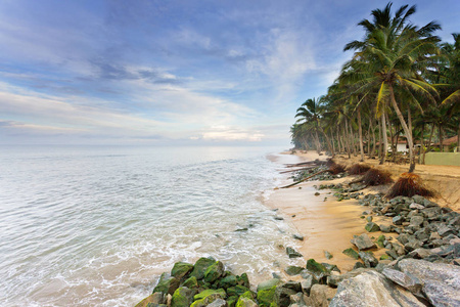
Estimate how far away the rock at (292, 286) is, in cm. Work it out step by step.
Edges: (281, 286), (301, 289)
True span ~ 39.6 cm
Apparent span = sqrt((301 - 281)**2 + (289 - 286)**2) = 20 px
Focal length ~ 200 px
Depth = focal length * true span / apparent span = 200 * 39.6 / 20 = 396.0 cm
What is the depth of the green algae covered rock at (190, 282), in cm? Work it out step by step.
Edges: (182, 284), (198, 284)
True span ~ 37.0 cm
Apparent span = 198 - 182 = 16 px
Depth = focal length * true span / apparent span = 200 * 37.0 / 16 = 462.5 cm
